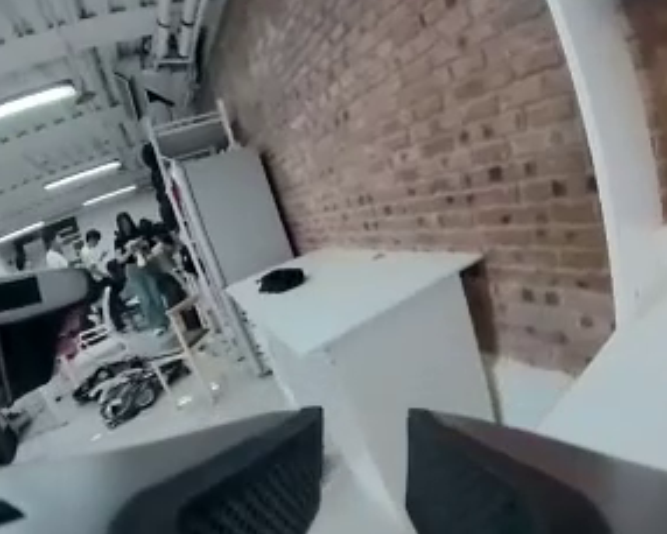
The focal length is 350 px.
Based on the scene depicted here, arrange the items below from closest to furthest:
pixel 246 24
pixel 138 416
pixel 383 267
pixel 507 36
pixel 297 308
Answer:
pixel 507 36 → pixel 297 308 → pixel 383 267 → pixel 246 24 → pixel 138 416

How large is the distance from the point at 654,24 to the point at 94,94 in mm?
3669

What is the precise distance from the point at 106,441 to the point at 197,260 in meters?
1.459

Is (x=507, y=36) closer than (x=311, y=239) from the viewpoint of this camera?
Yes

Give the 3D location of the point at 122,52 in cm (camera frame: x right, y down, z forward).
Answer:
(-203.6, -197.1, 274.5)

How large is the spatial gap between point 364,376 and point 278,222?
1.691m

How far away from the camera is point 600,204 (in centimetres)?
63.4

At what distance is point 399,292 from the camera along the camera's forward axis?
3.150ft

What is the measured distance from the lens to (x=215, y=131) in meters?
2.935

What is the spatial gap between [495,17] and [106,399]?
3.344 m

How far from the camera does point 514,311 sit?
3.241 feet

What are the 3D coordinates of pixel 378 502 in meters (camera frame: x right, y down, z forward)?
(0.146, 0.831, 1.120)

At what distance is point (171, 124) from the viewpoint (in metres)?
2.566

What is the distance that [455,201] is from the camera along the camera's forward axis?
1.024 metres

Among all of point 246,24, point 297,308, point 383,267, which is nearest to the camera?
point 297,308

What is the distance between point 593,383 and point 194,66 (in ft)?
11.945

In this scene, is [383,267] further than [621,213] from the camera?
Yes

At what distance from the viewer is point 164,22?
6.456ft

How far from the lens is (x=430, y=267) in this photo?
1.079 m

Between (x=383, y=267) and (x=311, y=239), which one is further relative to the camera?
(x=311, y=239)

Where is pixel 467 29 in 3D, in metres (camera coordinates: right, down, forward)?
(0.327, -0.591, 0.724)

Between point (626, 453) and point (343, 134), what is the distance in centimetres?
139.7

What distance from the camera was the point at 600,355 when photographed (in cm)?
39.1
